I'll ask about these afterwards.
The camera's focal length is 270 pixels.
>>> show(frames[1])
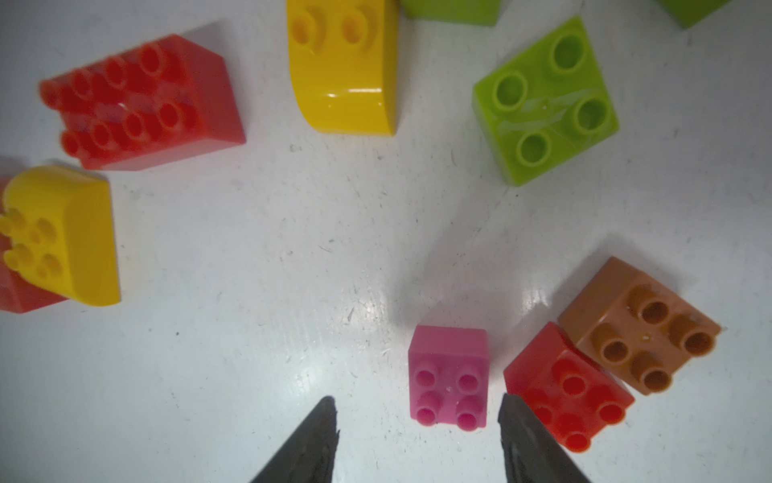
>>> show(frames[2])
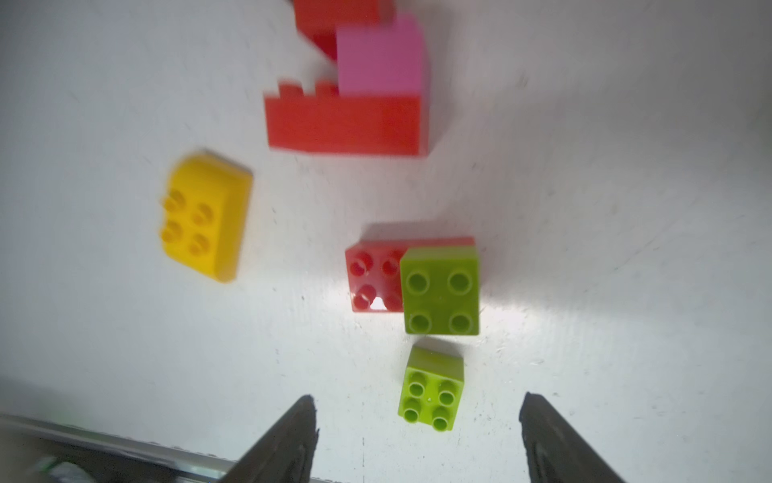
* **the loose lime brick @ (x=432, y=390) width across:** 3.0 cm
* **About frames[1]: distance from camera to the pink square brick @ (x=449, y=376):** 10.4 cm
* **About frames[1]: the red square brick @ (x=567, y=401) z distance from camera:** 10.0 cm
